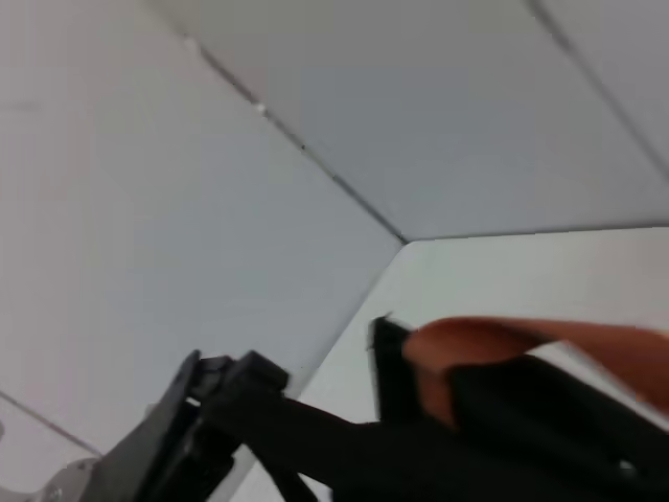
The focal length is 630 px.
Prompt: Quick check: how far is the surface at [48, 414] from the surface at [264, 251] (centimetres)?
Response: 29.0

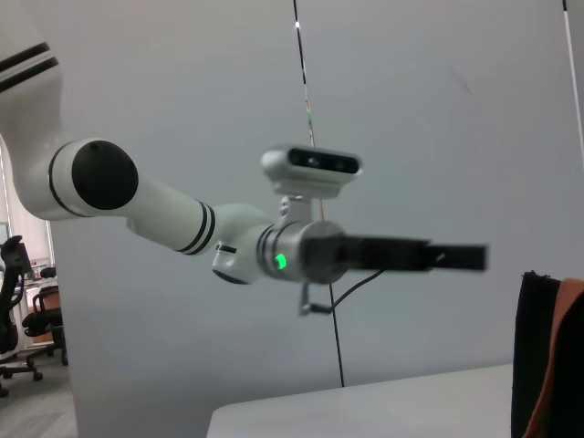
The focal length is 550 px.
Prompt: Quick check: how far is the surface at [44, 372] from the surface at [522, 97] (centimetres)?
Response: 376.3

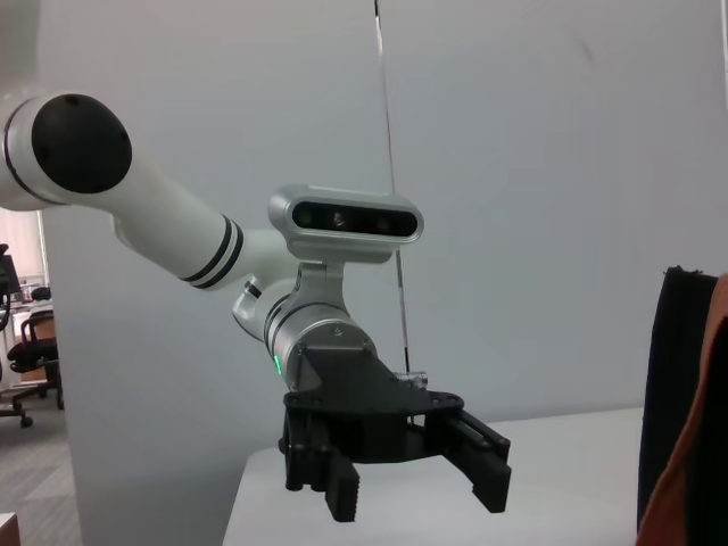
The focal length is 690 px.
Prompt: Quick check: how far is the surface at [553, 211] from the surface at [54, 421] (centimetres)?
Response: 354.9

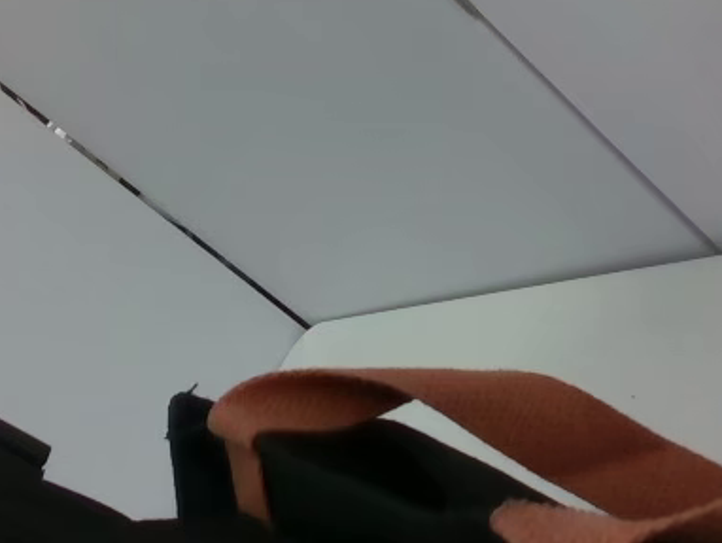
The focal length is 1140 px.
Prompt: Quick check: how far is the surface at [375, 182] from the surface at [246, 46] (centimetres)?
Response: 11.4

